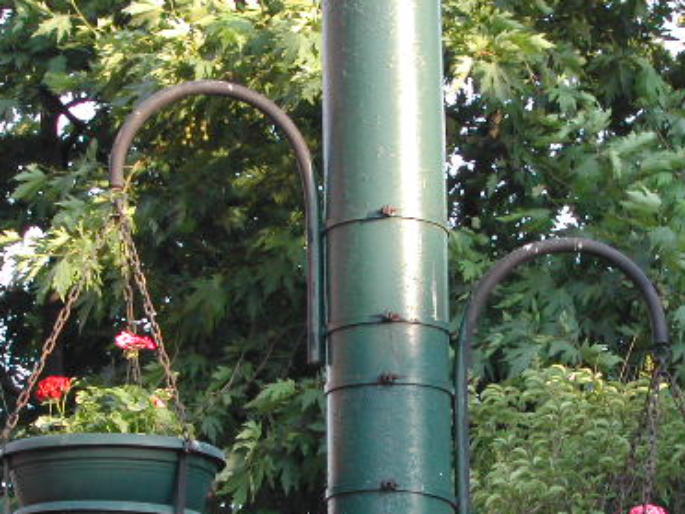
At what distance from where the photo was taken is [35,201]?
41.9ft

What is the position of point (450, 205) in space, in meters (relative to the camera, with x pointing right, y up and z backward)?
(0.66, 0.31, -11.73)

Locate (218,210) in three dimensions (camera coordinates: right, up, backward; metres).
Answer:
(-0.75, 0.28, -11.66)

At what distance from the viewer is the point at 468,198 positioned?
11.7 metres

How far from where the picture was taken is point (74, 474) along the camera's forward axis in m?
3.67

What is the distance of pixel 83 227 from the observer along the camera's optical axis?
10.6 meters

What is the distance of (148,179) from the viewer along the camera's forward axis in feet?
39.1

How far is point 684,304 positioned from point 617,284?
26.1 inches

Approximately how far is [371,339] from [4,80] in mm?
10301

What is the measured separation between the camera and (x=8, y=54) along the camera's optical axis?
41.8ft

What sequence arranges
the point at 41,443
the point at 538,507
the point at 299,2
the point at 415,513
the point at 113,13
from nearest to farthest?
the point at 415,513 < the point at 41,443 < the point at 538,507 < the point at 299,2 < the point at 113,13

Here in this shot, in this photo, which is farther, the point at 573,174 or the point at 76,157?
the point at 76,157

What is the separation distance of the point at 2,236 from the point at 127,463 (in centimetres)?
748

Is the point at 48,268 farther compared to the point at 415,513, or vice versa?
the point at 48,268

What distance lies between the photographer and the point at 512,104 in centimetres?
1103

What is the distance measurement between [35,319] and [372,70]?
9.83 m

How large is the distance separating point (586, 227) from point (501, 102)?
0.86m

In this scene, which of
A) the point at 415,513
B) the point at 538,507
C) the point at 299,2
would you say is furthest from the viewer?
the point at 299,2

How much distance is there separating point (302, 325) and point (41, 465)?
7478 mm

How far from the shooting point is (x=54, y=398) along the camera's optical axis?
5.20 metres

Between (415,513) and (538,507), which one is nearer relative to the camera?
(415,513)

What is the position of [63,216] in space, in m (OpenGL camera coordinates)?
(-1.53, 0.22, -10.57)

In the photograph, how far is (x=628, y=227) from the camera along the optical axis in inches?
406
